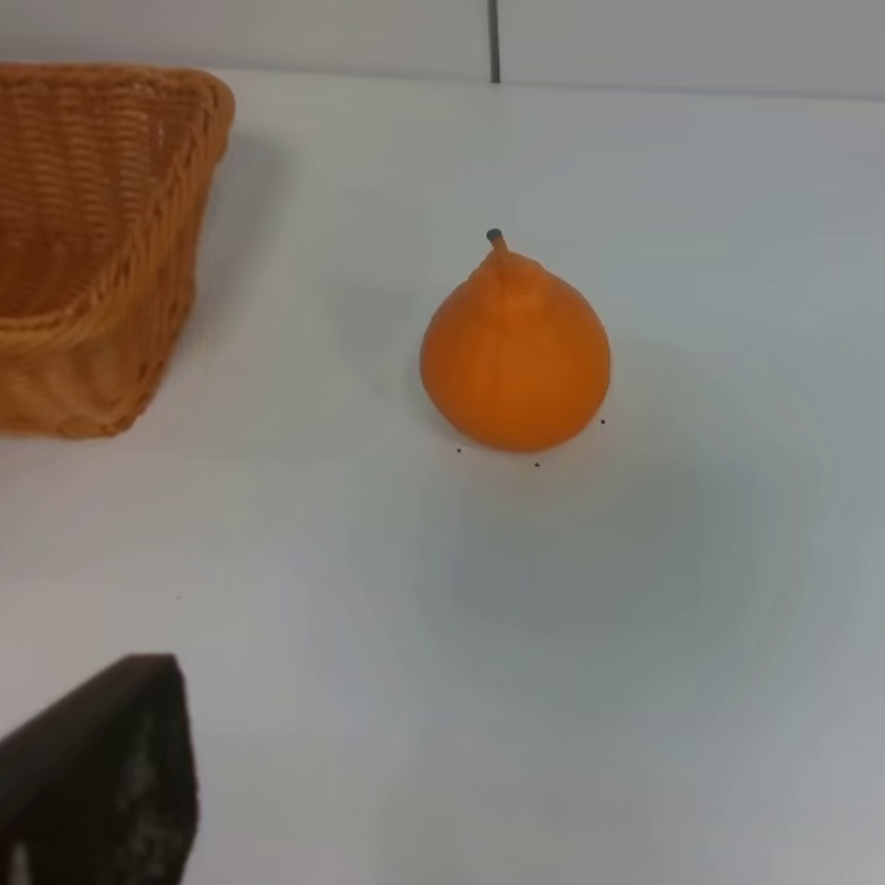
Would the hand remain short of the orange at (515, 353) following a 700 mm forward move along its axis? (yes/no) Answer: no
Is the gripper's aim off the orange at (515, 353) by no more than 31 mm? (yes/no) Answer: no
